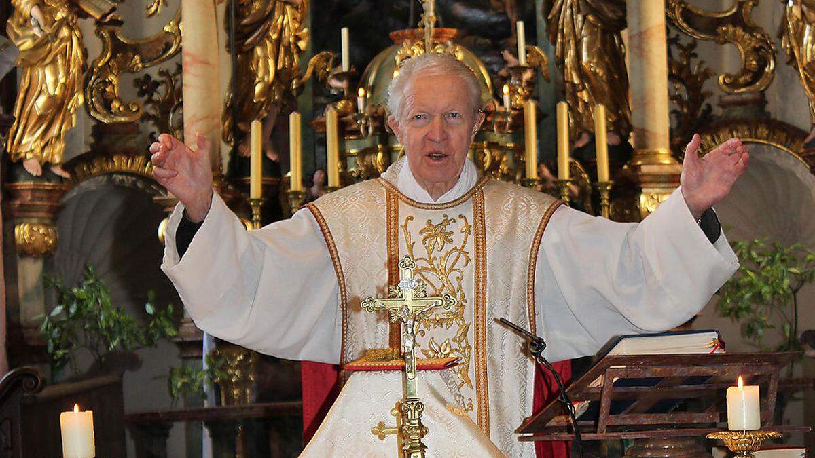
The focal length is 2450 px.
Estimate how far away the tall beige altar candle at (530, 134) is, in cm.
1179.7
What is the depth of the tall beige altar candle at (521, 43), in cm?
1264.8
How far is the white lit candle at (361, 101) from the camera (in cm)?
1228.9
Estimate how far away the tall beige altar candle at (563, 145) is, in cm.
1152.3
